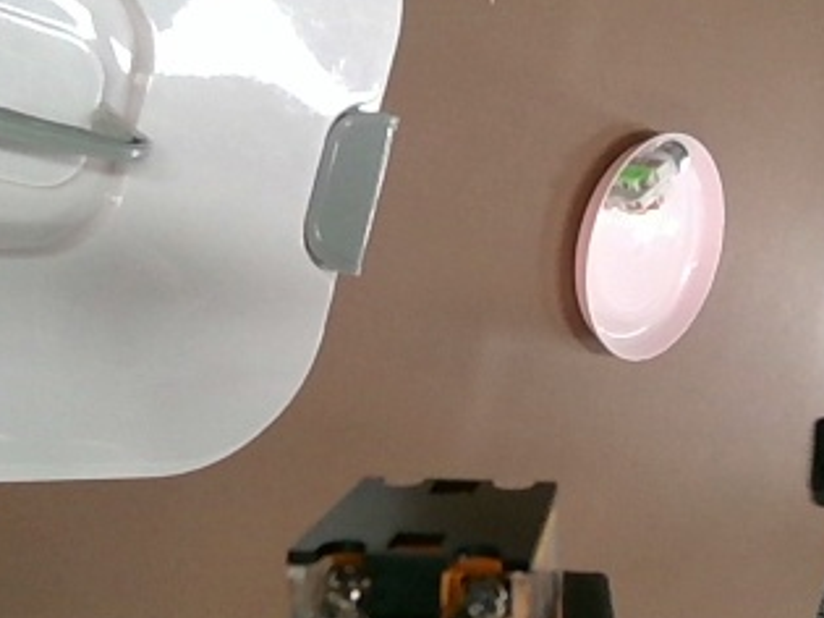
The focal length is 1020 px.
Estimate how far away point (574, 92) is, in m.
0.713
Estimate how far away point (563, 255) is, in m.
0.743
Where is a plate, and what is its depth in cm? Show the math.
Pixel: (650, 244)
Edge pixels: (619, 354), (681, 135)
Size in the image = √((681 - 619)² + (354 - 135)²) = 228 px
Actual size ≈ 17.8 cm
Depth = focal length × actual size / size in the image = 1020 × 17.8 / 228 = 79.6 cm
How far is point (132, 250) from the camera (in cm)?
33.0
